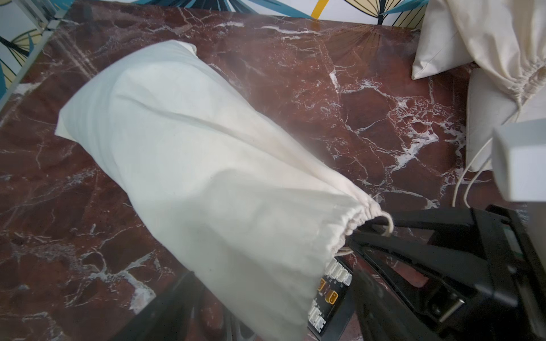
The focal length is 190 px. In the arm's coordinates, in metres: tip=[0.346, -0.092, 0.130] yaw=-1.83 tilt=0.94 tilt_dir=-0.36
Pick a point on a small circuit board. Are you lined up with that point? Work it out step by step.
Small circuit board: pixel (328, 292)
Going straight down, the gripper lands at: (257, 275)
Gap right in the image: about 0.070 m
Gap up in the image: about -0.015 m
Image right, in the arm's axes = (cos(yaw), sin(yaw)) = (cos(-1.83), sin(-1.83)) = (-0.256, -0.967)
Image up, in the arm's axes = (-sin(yaw), cos(yaw)) = (0.967, -0.256)
Move = gap right * image right + gap up * image up = 0.070 * (-0.256, -0.967) + (-0.015) * (0.967, -0.256) = (-0.032, -0.064) m
Goal = tip + move = (0.346, -0.092) + (-0.032, -0.064) = (0.314, -0.156) m
Length of the move = sqrt((-0.032)^2 + (-0.064)^2) = 0.072 m
Lined up (within 0.02 m)? 0.072 >= 0.02, so no
